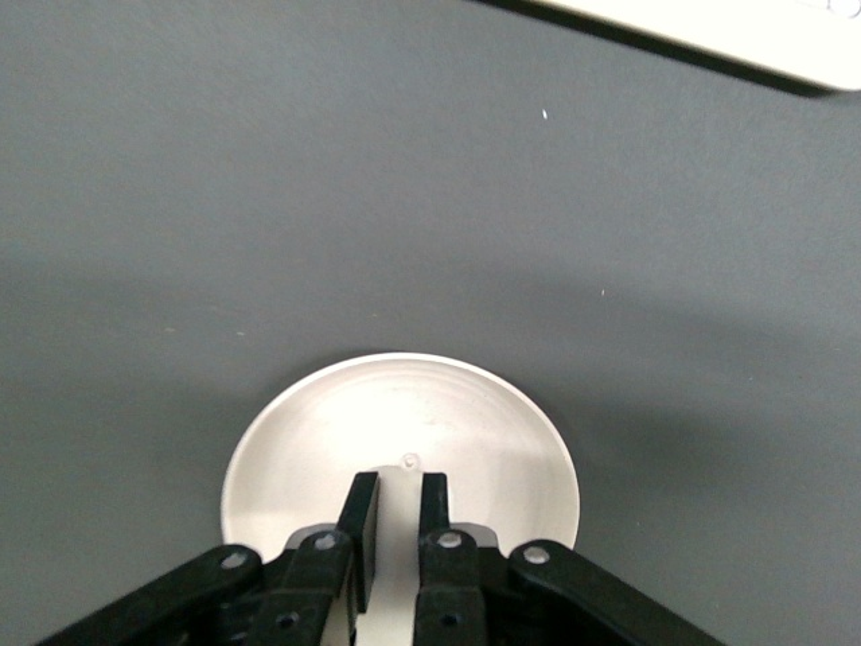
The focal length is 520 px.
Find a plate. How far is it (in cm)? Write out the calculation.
Pixel: (402, 417)
Opposite edges: (231, 458), (568, 450)
Size in the image = √((568 - 231)² + (458 - 450)²) = 337 px
Physical size ≈ 18.3 cm
Depth = focal length × physical size / size in the image = 520 × 18.3 / 337 = 28.2 cm
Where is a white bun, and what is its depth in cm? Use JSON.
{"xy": [400, 540], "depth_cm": 15.0}
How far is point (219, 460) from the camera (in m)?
0.31
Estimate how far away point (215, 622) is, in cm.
10.5
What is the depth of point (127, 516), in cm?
31.6
